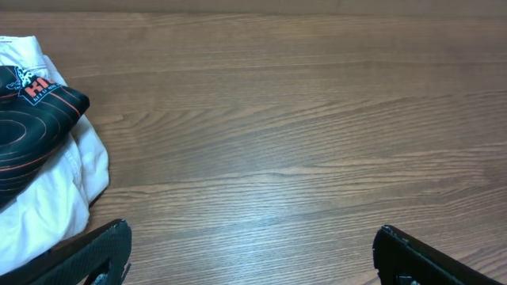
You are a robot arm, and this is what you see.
What advance is still needed to bring the fingertips level with the striped black garment near (43, 107)? In cm, please.
Looks like 19.6 centimeters.
Determine whether the striped black garment near (43, 107) is positioned to the right of the gripper in the frame. Yes or no?
no
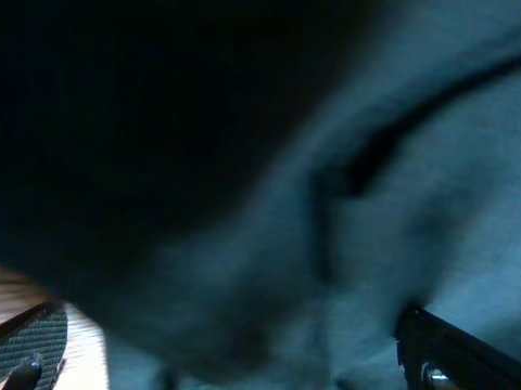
What advance is still needed to bring the fingertips level with the dark fabric near (270, 167)? In cm, please.
Looks like 0.7 centimeters.
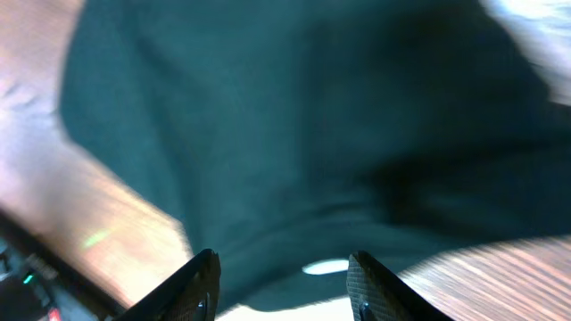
What advance is still needed to bring the fingertips level with the dark fabric near (332, 127)? In cm, please.
Looks like 8.1 centimeters.
